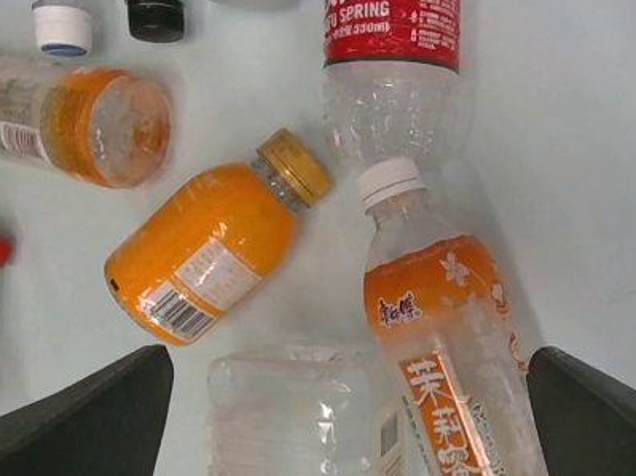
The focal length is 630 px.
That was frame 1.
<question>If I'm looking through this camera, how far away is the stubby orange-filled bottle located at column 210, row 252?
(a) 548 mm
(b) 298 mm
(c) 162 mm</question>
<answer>b</answer>
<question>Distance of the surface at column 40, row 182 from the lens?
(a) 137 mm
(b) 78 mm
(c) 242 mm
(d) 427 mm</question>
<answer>d</answer>
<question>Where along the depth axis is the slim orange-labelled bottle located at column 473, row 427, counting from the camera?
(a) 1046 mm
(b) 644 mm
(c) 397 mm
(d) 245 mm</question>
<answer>d</answer>
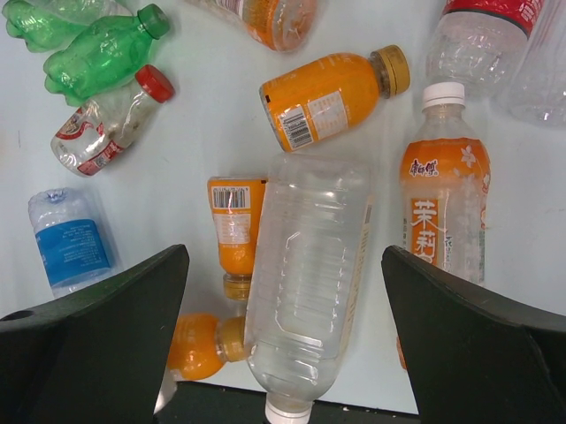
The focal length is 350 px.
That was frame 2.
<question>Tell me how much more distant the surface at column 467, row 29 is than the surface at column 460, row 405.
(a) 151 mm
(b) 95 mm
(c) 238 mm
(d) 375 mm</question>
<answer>a</answer>
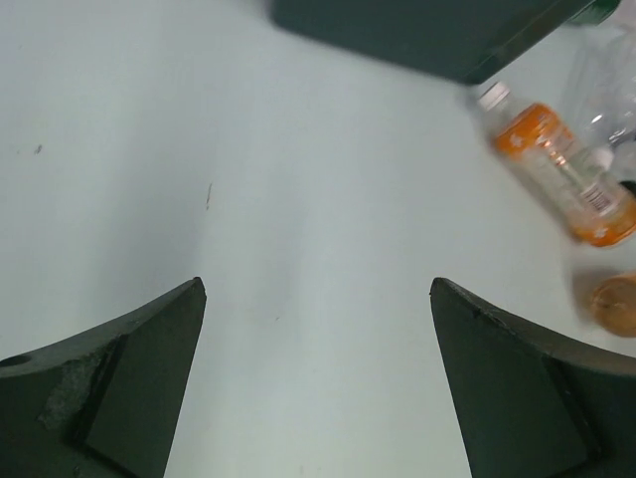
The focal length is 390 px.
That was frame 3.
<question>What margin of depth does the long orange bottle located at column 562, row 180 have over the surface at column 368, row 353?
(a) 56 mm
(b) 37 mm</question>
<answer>a</answer>
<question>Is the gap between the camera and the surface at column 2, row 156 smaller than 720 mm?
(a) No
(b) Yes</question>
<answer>b</answer>
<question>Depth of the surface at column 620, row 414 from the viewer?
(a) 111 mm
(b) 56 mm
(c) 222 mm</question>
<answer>b</answer>
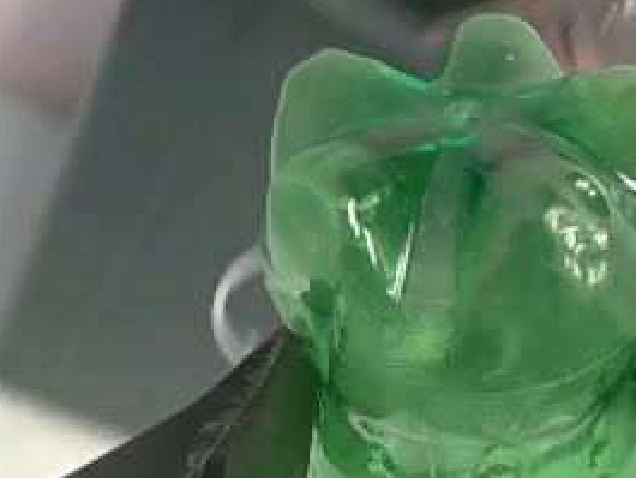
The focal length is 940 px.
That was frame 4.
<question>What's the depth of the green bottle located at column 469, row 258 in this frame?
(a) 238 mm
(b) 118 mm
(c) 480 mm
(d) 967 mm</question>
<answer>b</answer>
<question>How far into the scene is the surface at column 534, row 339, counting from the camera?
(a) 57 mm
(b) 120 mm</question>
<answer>b</answer>
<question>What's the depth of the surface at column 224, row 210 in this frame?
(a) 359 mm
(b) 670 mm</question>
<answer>a</answer>
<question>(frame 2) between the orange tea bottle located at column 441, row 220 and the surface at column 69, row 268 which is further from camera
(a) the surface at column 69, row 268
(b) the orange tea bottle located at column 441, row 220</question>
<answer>a</answer>
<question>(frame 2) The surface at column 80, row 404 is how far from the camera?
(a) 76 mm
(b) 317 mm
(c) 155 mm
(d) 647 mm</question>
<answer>a</answer>
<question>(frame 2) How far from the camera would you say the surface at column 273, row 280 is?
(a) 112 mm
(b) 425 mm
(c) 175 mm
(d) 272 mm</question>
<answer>d</answer>
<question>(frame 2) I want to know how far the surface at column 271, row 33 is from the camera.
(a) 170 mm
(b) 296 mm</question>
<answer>b</answer>
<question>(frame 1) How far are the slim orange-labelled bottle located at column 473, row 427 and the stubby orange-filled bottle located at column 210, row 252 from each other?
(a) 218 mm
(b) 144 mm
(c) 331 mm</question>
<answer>b</answer>
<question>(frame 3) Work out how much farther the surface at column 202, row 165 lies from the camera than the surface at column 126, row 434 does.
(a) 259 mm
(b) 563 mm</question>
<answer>a</answer>
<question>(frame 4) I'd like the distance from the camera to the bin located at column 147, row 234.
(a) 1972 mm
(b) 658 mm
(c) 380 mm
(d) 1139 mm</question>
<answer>c</answer>
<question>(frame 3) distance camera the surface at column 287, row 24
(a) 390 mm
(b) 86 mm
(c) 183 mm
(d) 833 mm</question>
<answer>a</answer>
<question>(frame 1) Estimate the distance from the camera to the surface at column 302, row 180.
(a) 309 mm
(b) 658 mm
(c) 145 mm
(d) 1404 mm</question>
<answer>a</answer>
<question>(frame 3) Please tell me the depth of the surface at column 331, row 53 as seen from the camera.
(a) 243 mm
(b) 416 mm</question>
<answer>b</answer>
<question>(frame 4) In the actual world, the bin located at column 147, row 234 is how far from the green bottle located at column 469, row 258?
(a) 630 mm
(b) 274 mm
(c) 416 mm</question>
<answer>b</answer>
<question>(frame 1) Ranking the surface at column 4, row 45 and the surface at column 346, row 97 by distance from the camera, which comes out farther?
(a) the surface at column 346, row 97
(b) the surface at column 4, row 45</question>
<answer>b</answer>
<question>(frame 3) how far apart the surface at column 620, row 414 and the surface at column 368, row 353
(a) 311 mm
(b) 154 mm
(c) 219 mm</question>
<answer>a</answer>
